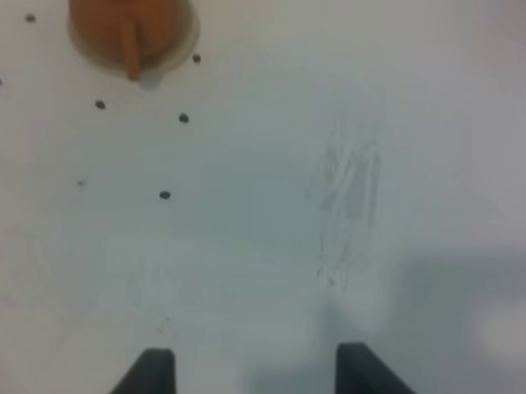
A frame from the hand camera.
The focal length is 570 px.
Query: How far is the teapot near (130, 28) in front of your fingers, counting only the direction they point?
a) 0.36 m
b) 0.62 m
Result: a
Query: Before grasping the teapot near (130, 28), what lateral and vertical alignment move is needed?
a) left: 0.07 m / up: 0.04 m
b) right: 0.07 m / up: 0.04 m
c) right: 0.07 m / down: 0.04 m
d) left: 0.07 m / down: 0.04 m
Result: a
